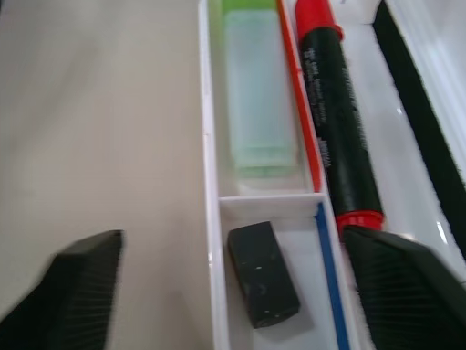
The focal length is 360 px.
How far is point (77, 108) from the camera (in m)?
0.167
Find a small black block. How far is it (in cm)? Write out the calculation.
Position in the image: (263, 275)
Edge pixels: (247, 226), (278, 322)
Size in pixels = √((278 − 247)² + (322 − 226)²) = 101 px
True size ≈ 3.3 cm
Depth = focal length × true size ÷ size in pixels = 360 × 3.3 ÷ 101 = 11.8 cm
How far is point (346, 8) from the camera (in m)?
0.181
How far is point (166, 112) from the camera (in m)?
0.164
